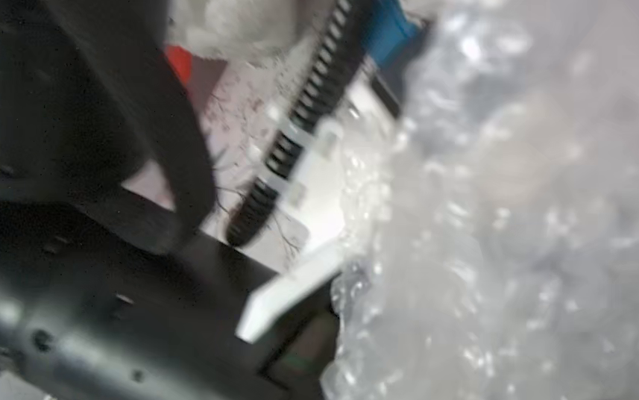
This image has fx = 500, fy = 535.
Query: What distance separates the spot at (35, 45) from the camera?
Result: 111 mm
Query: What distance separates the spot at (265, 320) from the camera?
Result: 125 mm
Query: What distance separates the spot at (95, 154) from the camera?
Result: 129 mm
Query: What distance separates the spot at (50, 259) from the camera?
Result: 140 mm
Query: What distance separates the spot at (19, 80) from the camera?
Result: 115 mm
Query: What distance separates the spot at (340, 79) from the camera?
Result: 117 mm
